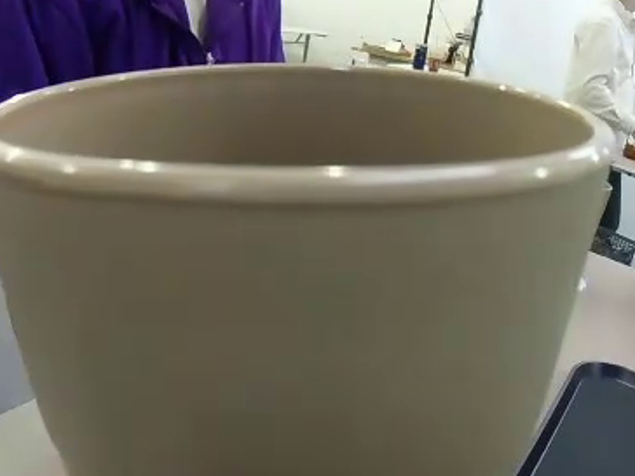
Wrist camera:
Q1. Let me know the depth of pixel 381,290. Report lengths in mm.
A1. 52 millimetres

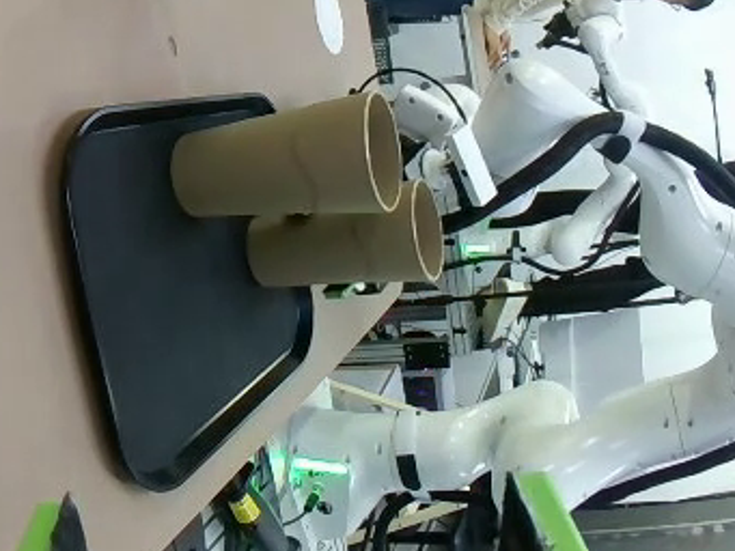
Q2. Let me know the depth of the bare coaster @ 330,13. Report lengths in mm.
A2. 943 millimetres

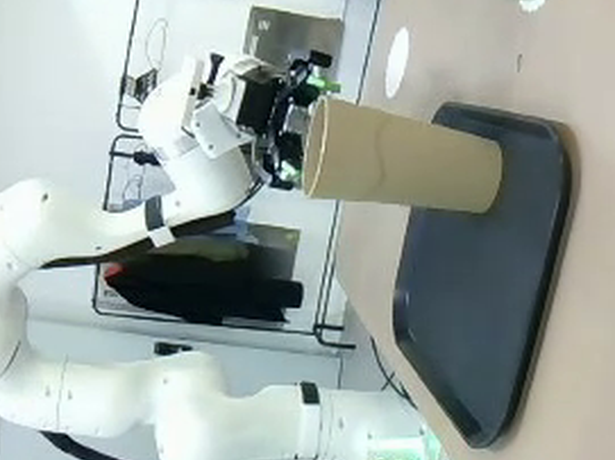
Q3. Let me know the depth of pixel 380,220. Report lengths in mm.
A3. 1052 millimetres

